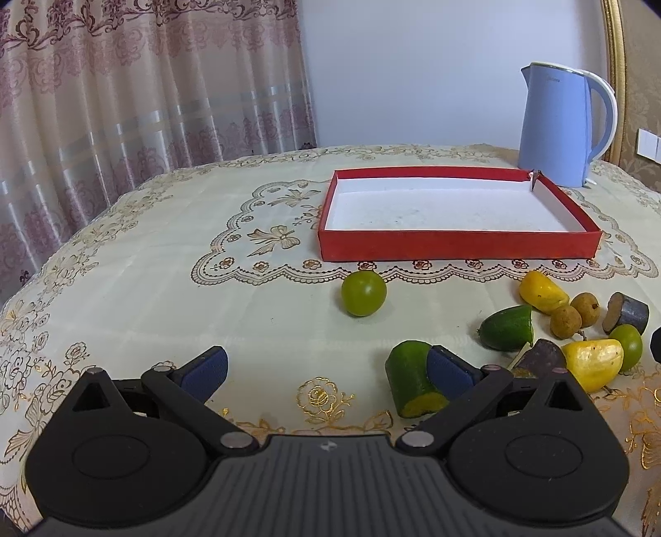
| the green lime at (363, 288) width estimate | 0.034 metres |
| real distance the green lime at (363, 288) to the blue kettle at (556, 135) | 0.491 metres |
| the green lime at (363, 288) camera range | 0.225 metres |
